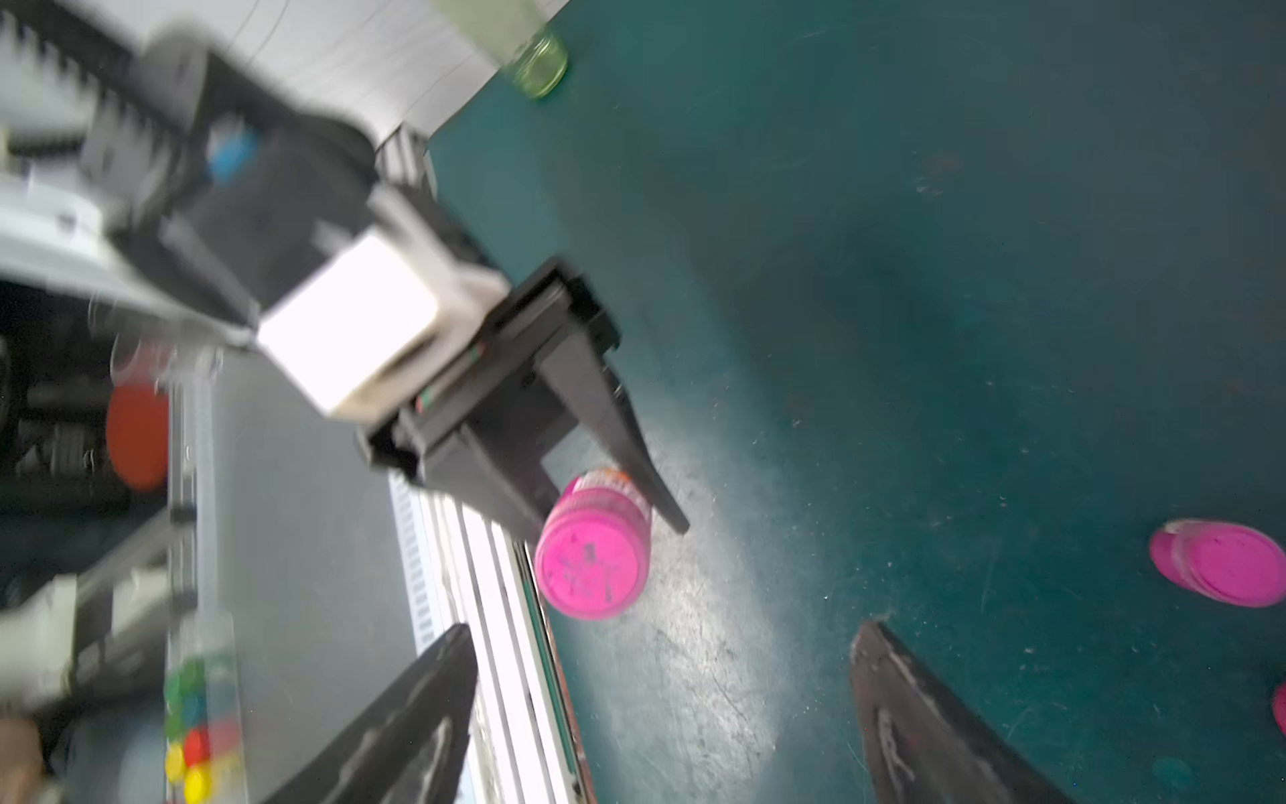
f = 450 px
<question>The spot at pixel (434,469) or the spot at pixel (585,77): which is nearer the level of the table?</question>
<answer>spot at pixel (585,77)</answer>
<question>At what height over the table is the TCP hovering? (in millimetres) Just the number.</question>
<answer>245</answer>
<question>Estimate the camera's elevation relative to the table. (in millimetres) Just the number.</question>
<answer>341</answer>
